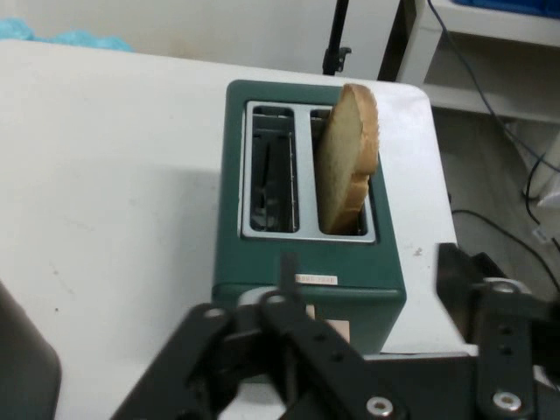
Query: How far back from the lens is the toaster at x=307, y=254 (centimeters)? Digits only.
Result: 34.5
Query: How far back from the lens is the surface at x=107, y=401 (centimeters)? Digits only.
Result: 42.7
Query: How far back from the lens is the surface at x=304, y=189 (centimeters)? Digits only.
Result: 38.3
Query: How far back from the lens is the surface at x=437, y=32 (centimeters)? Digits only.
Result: 111.2
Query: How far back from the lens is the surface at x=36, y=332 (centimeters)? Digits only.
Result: 39.4
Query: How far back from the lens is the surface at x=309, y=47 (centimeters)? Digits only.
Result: 108.6
